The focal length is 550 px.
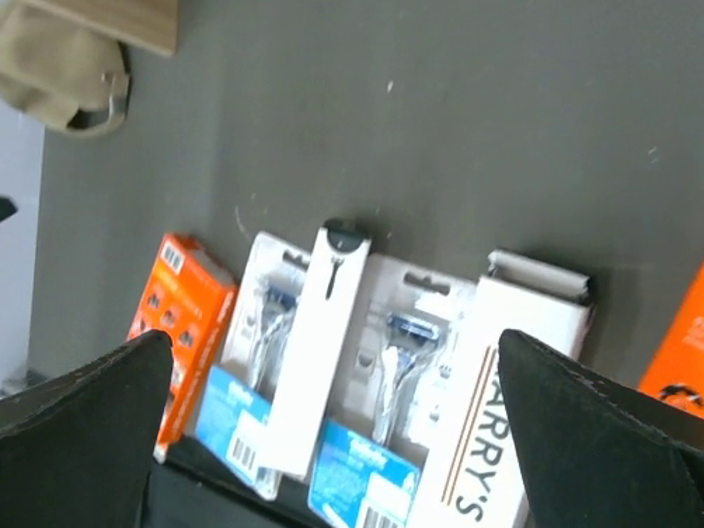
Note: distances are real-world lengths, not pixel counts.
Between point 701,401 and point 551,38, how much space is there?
21.4cm

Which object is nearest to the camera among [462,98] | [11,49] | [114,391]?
[114,391]

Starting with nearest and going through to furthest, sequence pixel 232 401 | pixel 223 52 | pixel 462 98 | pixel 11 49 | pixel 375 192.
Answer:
pixel 462 98 < pixel 375 192 < pixel 232 401 < pixel 223 52 < pixel 11 49

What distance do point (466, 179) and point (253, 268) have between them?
204 millimetres

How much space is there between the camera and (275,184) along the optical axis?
18.21 inches

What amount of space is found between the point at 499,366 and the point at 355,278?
0.671ft

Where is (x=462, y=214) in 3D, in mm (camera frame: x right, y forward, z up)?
(70, 354, 31)

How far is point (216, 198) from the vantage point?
510 millimetres

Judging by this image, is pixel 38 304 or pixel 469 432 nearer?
pixel 469 432

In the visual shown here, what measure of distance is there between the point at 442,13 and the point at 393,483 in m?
0.314

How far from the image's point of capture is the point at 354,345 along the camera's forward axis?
15.64 inches

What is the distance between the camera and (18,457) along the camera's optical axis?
0.078 metres

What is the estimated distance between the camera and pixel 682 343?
253mm

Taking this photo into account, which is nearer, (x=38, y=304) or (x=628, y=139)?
(x=628, y=139)

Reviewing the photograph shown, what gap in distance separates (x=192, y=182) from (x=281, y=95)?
13.5 centimetres

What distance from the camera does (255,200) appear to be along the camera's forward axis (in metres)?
0.477

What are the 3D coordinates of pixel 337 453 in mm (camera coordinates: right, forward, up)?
(-10, 379, -131)

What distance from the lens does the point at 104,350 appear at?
624 mm

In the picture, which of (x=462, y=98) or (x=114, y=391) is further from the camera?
(x=462, y=98)

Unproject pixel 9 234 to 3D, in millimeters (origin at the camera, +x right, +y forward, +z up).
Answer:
(-508, 803, 44)

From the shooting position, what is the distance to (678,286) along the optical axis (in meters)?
0.276

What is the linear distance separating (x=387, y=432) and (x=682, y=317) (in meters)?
0.191

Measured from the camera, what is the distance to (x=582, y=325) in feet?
0.901
